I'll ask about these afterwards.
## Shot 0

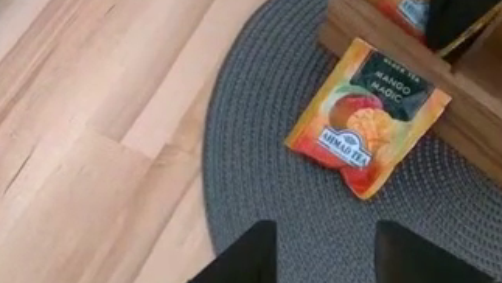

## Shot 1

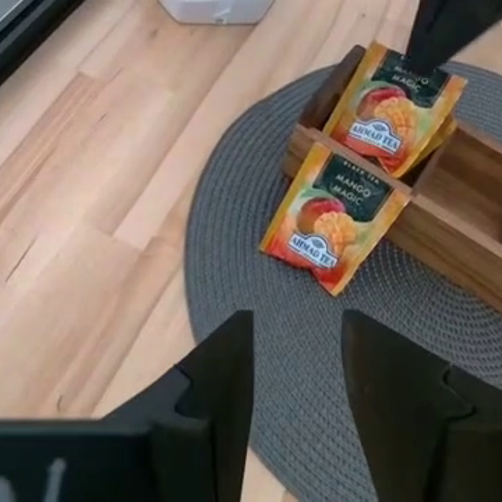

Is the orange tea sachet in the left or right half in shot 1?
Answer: Right
